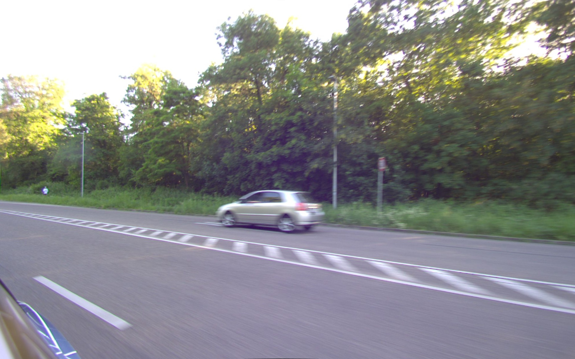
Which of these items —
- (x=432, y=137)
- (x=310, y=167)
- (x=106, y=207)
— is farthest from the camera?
(x=106, y=207)

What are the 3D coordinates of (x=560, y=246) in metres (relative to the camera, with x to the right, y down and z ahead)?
(8.17, 1.93, 8.79)

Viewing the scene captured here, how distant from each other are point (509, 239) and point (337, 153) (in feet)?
35.1

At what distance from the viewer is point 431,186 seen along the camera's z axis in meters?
17.4

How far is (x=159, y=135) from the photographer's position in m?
28.7

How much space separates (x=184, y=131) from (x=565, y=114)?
89.4ft

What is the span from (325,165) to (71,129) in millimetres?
49509

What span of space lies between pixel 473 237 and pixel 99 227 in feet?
42.7

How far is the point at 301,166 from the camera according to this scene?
20915mm

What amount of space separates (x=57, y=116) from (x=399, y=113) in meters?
52.3

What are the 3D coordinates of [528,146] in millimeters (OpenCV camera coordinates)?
(14670, -1882, 17848)

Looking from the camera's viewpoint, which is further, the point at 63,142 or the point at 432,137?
the point at 63,142

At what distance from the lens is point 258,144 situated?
22.2 m

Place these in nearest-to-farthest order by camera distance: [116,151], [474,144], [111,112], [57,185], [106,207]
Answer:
[474,144]
[106,207]
[116,151]
[57,185]
[111,112]

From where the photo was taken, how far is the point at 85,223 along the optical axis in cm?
1174

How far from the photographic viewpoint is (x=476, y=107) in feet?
55.2

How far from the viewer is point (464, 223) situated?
11.0 meters

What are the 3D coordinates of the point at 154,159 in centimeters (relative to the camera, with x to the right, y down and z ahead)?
(-1298, -185, 3012)

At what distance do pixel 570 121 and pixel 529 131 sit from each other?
155 centimetres

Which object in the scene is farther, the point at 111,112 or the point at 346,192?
the point at 111,112

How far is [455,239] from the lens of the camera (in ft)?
31.5

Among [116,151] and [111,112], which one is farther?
[111,112]

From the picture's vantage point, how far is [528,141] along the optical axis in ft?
53.7
